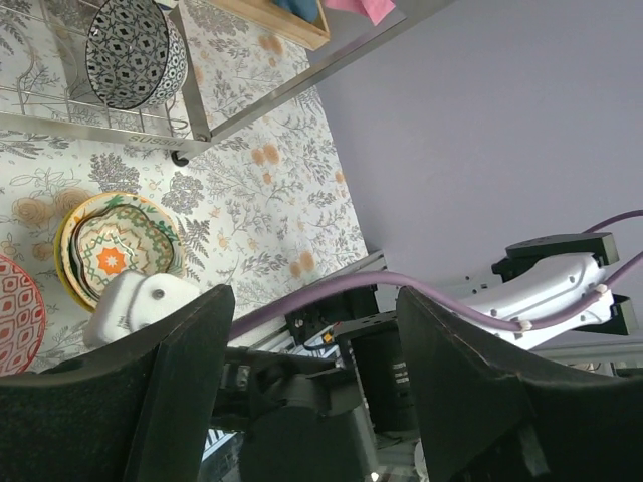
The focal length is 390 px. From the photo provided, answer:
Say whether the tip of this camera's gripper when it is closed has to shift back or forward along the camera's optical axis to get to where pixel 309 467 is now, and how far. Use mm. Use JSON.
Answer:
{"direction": "forward", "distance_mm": 39}

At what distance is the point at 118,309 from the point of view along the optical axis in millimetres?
196

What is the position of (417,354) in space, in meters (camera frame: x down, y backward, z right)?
(0.034, -0.124, 0.030)

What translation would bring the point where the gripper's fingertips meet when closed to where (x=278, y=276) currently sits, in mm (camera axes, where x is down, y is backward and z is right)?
(30, -482, -68)

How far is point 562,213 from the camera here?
758mm

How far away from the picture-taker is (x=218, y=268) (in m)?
0.534

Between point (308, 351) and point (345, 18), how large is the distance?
2.422 ft

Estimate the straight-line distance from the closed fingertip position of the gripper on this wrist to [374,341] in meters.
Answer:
0.131

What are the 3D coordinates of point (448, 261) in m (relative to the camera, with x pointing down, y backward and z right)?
(0.034, -0.887, 0.284)

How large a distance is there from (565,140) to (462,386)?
807 millimetres

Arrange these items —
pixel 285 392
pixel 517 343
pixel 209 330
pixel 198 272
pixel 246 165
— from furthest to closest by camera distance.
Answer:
1. pixel 246 165
2. pixel 198 272
3. pixel 517 343
4. pixel 285 392
5. pixel 209 330

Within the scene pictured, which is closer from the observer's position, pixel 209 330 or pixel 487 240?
pixel 209 330

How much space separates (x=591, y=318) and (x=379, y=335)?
0.664 feet

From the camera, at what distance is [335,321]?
2.182 ft

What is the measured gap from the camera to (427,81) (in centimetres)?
82.7

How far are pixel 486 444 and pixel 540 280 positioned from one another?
29.8 centimetres

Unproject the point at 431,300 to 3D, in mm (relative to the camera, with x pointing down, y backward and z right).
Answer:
(18, -127, 35)

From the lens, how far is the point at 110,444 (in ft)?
0.211

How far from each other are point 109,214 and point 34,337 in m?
0.127

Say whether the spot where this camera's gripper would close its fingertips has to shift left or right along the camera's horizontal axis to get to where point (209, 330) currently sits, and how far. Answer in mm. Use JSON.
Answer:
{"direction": "left", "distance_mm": 31}

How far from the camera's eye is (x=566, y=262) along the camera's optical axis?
34.8cm

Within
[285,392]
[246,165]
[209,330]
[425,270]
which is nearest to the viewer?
[209,330]

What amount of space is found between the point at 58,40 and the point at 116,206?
0.215m

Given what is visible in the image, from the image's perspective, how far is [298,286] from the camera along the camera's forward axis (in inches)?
26.26

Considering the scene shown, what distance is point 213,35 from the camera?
639mm

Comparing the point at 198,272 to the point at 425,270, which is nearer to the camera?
the point at 198,272

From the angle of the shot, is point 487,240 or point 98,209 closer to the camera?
point 98,209
